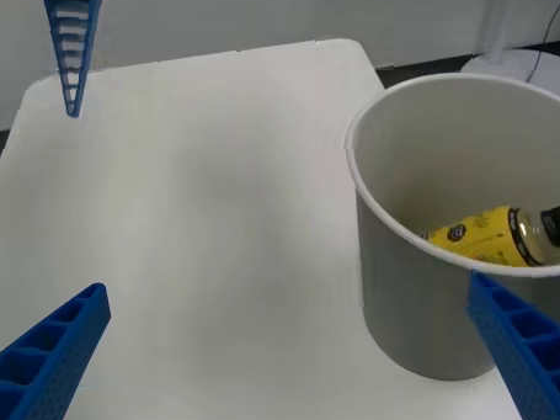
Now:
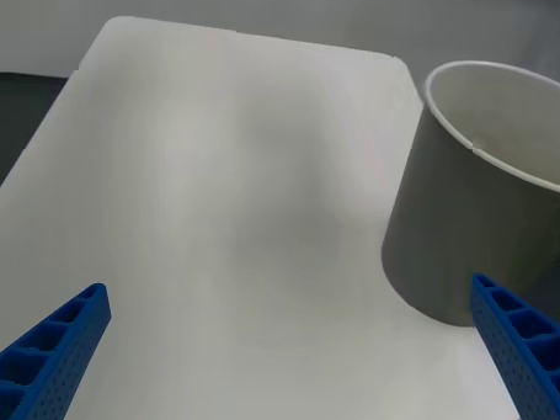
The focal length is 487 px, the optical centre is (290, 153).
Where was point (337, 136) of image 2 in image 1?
[294, 161]
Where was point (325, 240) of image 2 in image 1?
[296, 304]
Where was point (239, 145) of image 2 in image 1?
[187, 207]
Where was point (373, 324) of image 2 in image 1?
[362, 400]
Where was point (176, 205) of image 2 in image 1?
[127, 306]
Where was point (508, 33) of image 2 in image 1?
out of view
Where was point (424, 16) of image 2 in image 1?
out of view
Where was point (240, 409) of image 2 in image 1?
out of view
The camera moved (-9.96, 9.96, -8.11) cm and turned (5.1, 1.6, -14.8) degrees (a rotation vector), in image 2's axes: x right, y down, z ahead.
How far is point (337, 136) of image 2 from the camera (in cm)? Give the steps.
Same point in image 1: (294, 161)
Lens distortion: small
Without the rotation = (294, 161) rotated by (-5.1, -1.6, 14.8) degrees = (273, 203)
Parallax in y = 203 − 136 = 67 px
Pixels from centre = 203 − 153 = 50 px
Depth = (focal length × move down − pixels from centre × move ahead) ÷ parallax = (487 × 9.96 − 50 × (-8.11)) ÷ 67 = (4850.52 − (-405.5)) ÷ 67 = 5256.02 ÷ 67 = 78.4 cm
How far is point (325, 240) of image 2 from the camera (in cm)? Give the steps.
Same point in image 1: (296, 304)
Lens distortion: small
Without the rotation = (296, 304) rotated by (-5.1, -1.6, 14.8) degrees = (237, 347)
Parallax in y = 347 − 240 = 107 px
Pixels from centre = 347 − 153 = 194 px
Depth = (focal length × move down − pixels from centre × move ahead) ÷ parallax = (487 × 9.96 − 194 × (-8.11)) ÷ 107 = (4850.52 − (-1573.34)) ÷ 107 = 6423.86 ÷ 107 = 60.0 cm
